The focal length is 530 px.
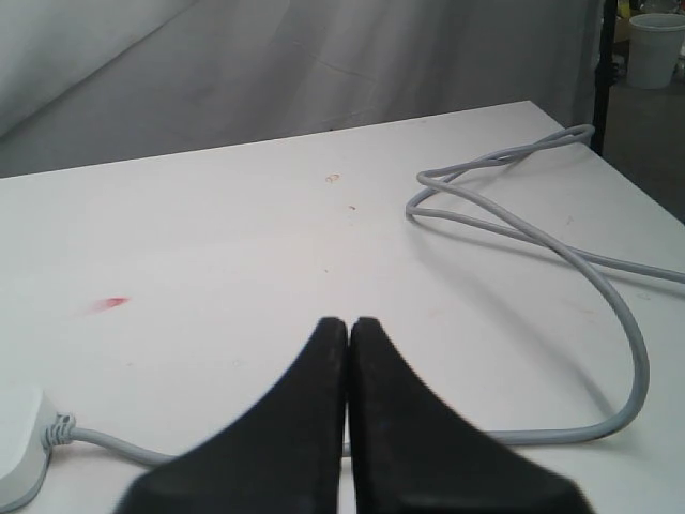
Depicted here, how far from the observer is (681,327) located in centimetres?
35.0

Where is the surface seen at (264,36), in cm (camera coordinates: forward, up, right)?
(89.4, 33.2, -12.9)

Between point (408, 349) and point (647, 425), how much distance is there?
14.2cm

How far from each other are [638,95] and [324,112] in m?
1.986

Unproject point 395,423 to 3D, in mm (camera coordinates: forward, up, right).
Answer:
(73, -26, 7)

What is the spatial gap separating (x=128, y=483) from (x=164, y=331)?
121 millimetres

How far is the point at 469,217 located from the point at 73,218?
0.405 metres

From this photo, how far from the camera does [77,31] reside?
835 mm

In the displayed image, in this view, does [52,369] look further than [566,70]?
No

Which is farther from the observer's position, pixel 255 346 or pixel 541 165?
pixel 541 165

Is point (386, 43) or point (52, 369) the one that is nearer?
point (52, 369)

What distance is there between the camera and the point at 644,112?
2.226 m

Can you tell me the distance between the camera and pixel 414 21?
0.911 meters

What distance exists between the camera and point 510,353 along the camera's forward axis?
0.347 m

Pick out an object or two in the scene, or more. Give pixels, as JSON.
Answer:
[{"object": "grey cord", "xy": [633, 343]}]

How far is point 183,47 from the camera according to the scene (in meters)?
0.880

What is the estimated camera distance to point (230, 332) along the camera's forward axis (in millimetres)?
391

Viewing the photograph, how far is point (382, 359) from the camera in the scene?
0.095 metres
